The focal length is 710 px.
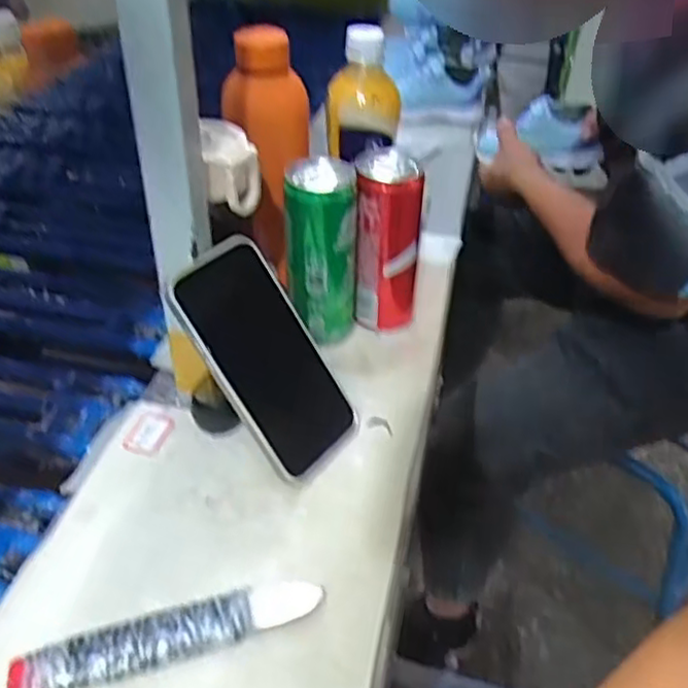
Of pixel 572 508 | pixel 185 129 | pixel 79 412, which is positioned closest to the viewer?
pixel 185 129

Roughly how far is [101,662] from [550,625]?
0.991 metres

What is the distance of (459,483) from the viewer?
0.826 metres

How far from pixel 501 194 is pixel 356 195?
18.58 inches

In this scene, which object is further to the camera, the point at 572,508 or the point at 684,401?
the point at 572,508

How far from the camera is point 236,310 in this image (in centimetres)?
48.1

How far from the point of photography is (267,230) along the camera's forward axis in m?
0.630

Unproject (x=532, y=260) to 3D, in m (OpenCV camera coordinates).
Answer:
(0.301, -0.134, 1.128)

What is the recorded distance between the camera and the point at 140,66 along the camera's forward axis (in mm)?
402

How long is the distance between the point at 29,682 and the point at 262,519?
0.158 meters

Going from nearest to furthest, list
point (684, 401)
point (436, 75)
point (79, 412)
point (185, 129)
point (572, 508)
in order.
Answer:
point (185, 129) < point (79, 412) < point (684, 401) < point (436, 75) < point (572, 508)

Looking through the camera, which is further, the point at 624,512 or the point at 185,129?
the point at 624,512

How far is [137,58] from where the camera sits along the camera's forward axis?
0.399 metres

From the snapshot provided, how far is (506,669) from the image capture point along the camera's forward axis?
113.9cm

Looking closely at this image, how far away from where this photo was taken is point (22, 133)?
1.104 m

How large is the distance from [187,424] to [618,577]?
1030mm

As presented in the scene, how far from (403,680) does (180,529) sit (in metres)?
0.229

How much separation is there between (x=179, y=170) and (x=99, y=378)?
0.993 ft

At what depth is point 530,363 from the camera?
77.8 cm

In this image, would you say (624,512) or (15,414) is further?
(624,512)

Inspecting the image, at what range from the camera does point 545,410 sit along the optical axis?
791 mm

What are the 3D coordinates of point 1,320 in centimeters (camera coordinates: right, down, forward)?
(-35.9, -2.4, 74.3)

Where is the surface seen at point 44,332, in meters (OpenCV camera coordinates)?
(-0.309, -0.012, 0.730)
